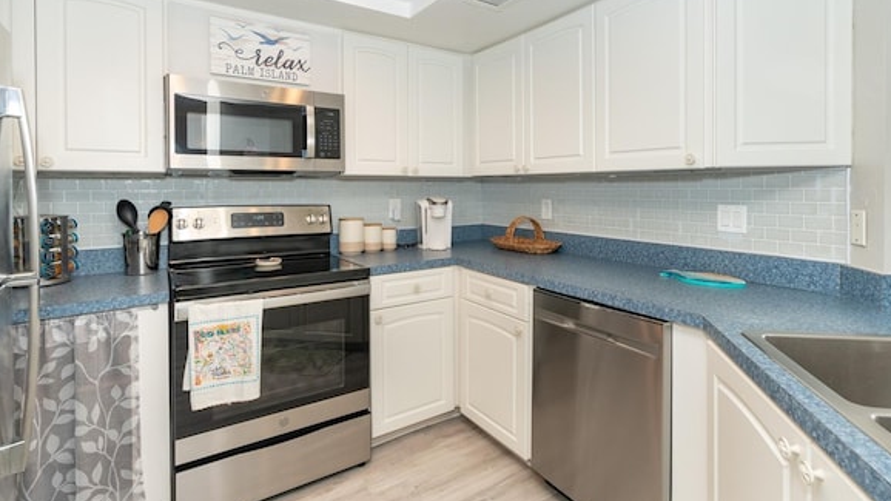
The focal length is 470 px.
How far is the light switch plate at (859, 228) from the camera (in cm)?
157.1
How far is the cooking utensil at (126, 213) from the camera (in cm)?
202.9
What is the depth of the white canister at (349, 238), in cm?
261.3
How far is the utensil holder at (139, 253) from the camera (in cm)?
198.9
